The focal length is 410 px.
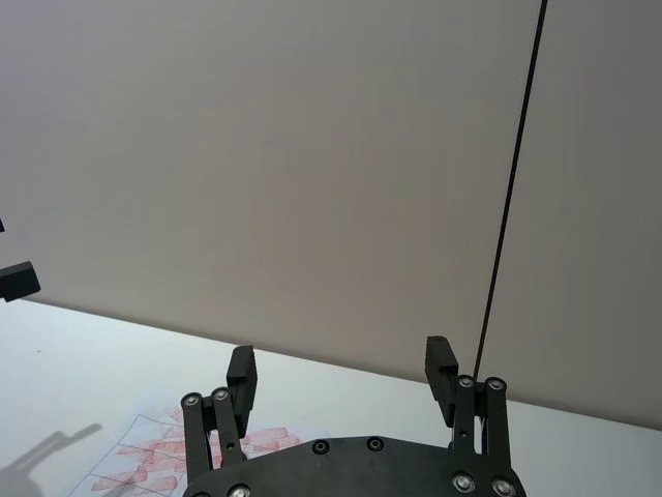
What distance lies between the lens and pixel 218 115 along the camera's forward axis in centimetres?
46.3

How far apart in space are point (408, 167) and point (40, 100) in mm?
477

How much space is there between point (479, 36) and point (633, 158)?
0.18 metres

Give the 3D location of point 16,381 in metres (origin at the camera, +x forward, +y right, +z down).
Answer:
(0.437, -0.344, 0.144)

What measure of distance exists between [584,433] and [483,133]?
32.5 centimetres

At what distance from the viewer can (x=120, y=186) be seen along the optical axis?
52.6 centimetres

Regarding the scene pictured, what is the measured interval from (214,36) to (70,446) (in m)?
0.43

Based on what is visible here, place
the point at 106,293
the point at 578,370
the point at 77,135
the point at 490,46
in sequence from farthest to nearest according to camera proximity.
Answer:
the point at 106,293, the point at 77,135, the point at 578,370, the point at 490,46

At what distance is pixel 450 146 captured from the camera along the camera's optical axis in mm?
409

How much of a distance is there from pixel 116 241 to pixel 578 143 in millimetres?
562

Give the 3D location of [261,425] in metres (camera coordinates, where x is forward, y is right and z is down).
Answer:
(0.402, -0.072, 0.175)

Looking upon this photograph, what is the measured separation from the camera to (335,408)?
0.43m

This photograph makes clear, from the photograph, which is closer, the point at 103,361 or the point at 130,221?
the point at 103,361

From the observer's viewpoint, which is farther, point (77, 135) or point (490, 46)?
point (77, 135)

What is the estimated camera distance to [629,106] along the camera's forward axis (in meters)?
0.36

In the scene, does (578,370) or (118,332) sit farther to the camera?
(118,332)

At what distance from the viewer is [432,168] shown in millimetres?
419

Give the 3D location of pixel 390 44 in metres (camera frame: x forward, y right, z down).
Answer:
(0.397, 0.056, -0.201)

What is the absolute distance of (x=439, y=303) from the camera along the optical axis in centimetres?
45.6

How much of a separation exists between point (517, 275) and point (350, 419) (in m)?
0.23

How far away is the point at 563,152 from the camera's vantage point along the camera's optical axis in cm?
38.4

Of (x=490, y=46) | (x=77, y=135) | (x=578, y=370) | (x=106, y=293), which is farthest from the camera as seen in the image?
(x=106, y=293)

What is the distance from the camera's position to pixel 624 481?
0.37m
